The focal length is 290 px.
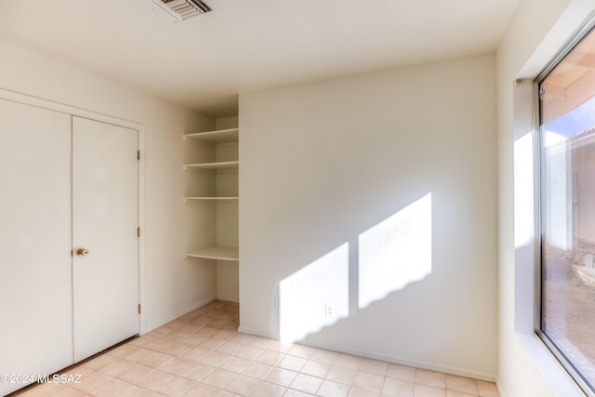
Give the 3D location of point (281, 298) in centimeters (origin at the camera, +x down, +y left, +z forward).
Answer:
(99, 16, 284)

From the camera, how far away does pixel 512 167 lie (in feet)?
5.76

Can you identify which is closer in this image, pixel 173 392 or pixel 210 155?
pixel 173 392

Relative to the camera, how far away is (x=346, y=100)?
8.41 ft

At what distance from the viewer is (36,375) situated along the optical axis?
7.10 feet

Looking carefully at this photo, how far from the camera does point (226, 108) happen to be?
3.54 meters

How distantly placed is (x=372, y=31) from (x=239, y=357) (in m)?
2.78

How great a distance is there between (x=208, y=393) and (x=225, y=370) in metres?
0.29

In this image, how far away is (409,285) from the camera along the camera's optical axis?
235cm

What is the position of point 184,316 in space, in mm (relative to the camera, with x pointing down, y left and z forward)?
(1408, 1347, 3422)

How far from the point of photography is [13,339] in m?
2.04

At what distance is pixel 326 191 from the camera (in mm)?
2631

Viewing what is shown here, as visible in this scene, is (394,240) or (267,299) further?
(267,299)

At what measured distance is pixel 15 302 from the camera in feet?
6.71

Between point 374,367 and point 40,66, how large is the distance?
3.53 m

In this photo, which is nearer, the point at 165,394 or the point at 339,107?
the point at 165,394

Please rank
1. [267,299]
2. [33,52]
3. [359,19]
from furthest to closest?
[267,299], [33,52], [359,19]

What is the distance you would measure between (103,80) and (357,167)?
7.93 ft

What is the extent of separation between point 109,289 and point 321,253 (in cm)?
201

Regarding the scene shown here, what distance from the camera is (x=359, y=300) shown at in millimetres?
2516

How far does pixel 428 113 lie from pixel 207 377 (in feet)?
8.92

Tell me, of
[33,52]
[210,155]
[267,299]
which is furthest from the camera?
[210,155]

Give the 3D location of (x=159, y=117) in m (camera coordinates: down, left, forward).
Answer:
(-0.89, 1.52, 3.16)
